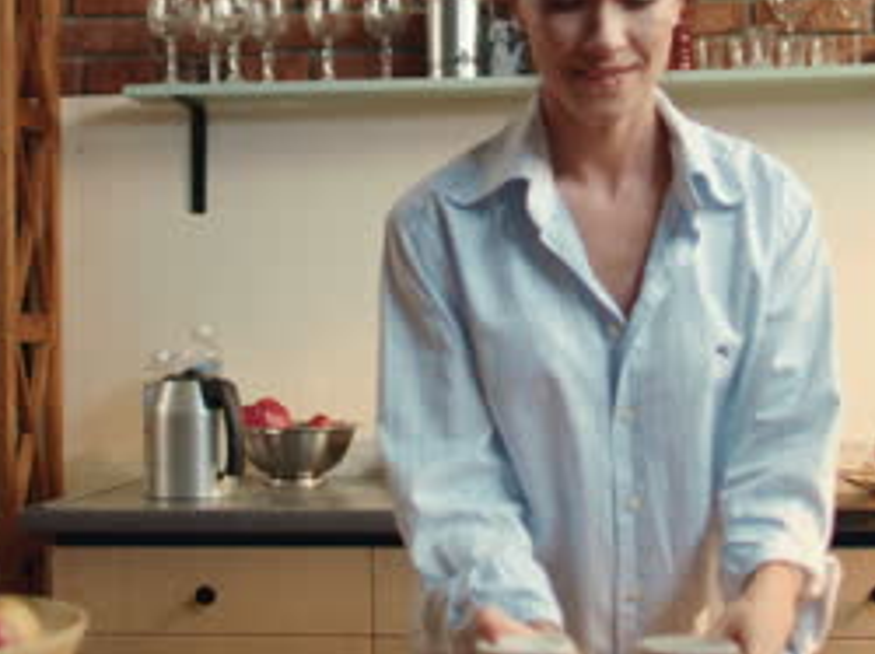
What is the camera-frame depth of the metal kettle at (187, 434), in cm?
288.7
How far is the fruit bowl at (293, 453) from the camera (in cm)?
308.0
